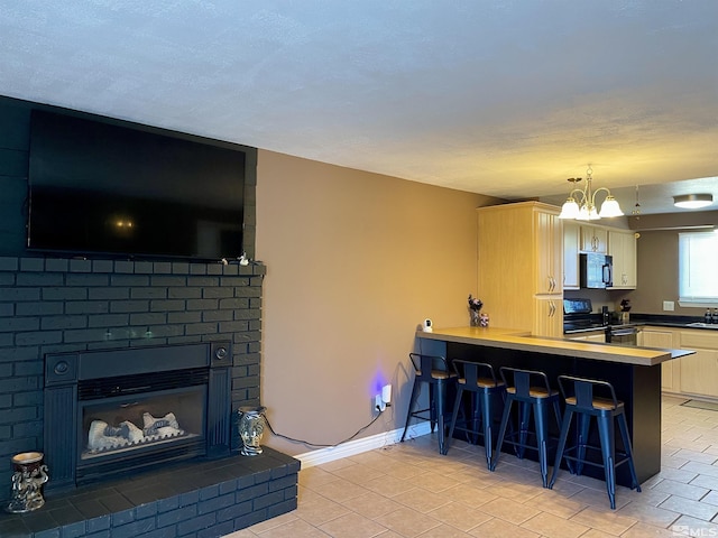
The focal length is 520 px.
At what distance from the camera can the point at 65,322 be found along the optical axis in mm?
2762

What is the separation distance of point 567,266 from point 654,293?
2.20 m

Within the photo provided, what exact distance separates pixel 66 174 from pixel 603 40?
2.62 metres

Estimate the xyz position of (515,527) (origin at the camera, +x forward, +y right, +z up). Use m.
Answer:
(2.96, 0.89, -1.48)

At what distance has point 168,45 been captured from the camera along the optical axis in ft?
6.64

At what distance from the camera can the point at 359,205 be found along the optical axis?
4.27 metres

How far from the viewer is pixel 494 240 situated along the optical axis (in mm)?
5266

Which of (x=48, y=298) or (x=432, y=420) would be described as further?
(x=432, y=420)

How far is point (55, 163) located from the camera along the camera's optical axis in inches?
107

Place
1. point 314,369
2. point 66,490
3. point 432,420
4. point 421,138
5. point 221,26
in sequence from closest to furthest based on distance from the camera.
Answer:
point 221,26 → point 66,490 → point 421,138 → point 314,369 → point 432,420

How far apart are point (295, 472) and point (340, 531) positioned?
0.46 metres

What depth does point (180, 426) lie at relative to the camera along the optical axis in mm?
3250

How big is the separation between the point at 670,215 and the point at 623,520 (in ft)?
16.7

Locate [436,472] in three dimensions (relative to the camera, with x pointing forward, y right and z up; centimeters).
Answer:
(383, 57, -150)

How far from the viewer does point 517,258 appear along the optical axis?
5.07m

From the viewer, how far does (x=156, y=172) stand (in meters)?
3.08

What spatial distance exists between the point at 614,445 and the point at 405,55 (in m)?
2.83

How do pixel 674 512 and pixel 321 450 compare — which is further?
pixel 321 450

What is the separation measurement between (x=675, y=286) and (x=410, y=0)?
6899 millimetres

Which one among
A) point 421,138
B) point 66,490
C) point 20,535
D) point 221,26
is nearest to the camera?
point 221,26

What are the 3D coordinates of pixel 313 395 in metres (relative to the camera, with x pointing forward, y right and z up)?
(3.93, -0.34, -0.96)

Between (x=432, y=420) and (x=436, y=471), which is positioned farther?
(x=432, y=420)

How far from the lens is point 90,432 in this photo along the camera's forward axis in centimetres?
291
